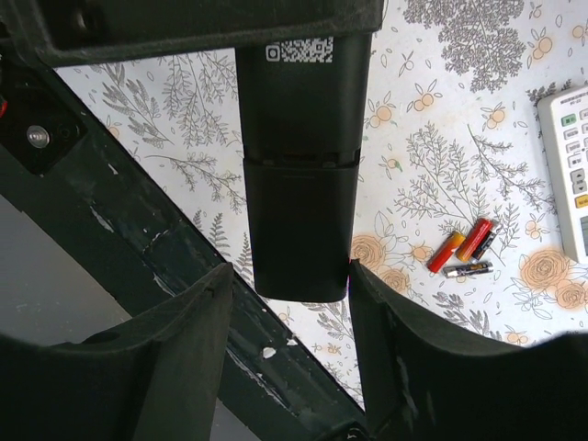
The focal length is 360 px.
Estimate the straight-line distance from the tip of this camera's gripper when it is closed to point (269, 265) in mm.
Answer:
10

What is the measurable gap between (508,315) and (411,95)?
0.236 metres

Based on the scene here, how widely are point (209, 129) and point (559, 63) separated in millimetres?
289

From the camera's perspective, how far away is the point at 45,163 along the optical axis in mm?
331

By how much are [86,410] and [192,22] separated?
86 mm

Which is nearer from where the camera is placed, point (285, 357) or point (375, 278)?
point (375, 278)

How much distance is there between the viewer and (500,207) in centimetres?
32.1

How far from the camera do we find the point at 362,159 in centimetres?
31.5

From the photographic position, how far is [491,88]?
29.1 cm

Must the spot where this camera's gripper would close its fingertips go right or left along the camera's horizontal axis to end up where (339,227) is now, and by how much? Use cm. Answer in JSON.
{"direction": "right", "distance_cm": 1.8}

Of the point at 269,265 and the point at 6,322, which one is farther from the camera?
the point at 6,322

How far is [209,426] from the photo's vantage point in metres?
0.108

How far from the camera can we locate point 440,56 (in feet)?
0.939

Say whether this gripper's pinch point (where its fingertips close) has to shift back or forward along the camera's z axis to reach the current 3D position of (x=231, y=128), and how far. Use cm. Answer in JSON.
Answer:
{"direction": "forward", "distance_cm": 16.3}

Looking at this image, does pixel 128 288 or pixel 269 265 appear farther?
pixel 128 288

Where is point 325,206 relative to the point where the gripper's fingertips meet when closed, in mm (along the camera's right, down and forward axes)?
(12, -26, -22)

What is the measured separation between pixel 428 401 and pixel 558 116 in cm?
30.4

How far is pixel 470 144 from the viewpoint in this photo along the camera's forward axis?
30.6 centimetres

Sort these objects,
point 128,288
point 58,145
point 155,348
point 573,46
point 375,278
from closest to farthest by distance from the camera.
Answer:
point 155,348 → point 375,278 → point 573,46 → point 58,145 → point 128,288

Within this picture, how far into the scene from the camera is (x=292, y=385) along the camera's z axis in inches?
15.63

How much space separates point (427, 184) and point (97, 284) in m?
0.338

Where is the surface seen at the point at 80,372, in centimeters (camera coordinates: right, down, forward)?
(-2.8, 1.9, 4.6)

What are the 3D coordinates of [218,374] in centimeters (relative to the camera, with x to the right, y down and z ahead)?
(-2.5, 5.0, 12.0)

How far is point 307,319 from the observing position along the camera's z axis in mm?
367

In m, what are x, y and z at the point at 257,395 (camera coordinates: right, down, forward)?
(-0.041, 0.192, 0.403)

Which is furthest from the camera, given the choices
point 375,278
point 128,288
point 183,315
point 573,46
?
point 128,288
